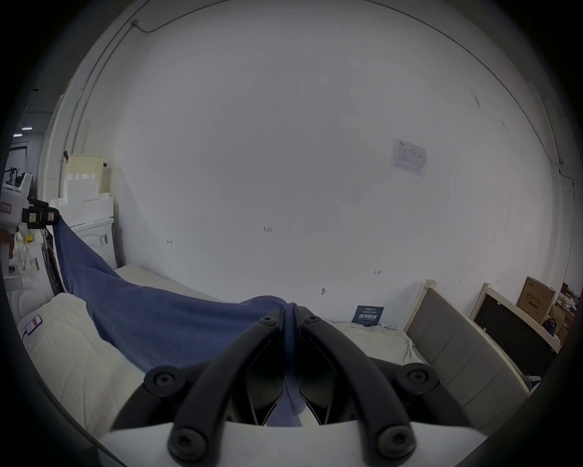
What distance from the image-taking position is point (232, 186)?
2.708 ft

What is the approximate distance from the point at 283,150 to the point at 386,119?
0.57 metres

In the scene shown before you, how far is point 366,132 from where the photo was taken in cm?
71.0

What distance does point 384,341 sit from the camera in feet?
2.29

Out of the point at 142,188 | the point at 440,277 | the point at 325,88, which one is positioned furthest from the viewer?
the point at 142,188

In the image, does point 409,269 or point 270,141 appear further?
point 409,269

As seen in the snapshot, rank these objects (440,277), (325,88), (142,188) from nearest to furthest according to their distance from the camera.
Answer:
(325,88) < (440,277) < (142,188)

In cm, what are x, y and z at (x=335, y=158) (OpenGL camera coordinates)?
(21.0, 35.6, -75.5)

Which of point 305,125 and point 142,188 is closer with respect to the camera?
point 305,125

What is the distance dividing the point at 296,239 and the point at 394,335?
772 mm

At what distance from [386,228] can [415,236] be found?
0.19 meters

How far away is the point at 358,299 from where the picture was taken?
2.888 feet

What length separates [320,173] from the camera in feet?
2.55

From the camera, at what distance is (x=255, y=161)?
79.1 cm

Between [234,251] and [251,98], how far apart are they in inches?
33.04

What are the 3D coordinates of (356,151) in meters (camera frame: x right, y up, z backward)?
(0.310, 0.399, -0.737)

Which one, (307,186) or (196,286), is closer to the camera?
(307,186)

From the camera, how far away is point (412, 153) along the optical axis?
701 millimetres

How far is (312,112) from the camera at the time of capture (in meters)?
0.72

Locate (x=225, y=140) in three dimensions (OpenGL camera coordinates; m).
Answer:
(-0.351, 0.493, -0.780)

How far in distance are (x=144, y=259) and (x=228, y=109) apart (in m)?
1.19

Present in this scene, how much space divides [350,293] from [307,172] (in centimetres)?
67.0

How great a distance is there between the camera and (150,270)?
3.264 feet
